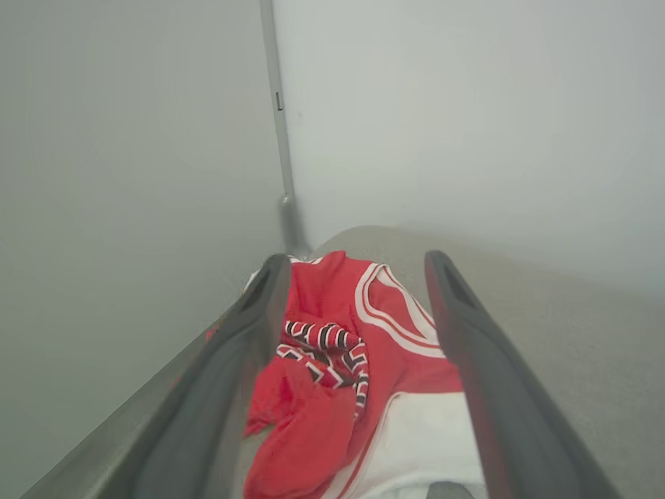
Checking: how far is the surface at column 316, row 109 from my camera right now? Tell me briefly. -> The depth is 67.9 cm.
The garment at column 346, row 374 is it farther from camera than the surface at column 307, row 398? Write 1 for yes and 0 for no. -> 1
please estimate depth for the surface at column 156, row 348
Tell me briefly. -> Estimated at 62.3 cm.
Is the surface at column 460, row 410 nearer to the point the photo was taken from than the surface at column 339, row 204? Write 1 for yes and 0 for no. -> 1
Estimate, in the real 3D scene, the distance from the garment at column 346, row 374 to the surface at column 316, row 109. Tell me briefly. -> 55.4 cm
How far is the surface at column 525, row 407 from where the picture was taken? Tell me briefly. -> Roughly 5.5 cm.
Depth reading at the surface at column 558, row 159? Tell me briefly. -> It's about 48.6 cm away.
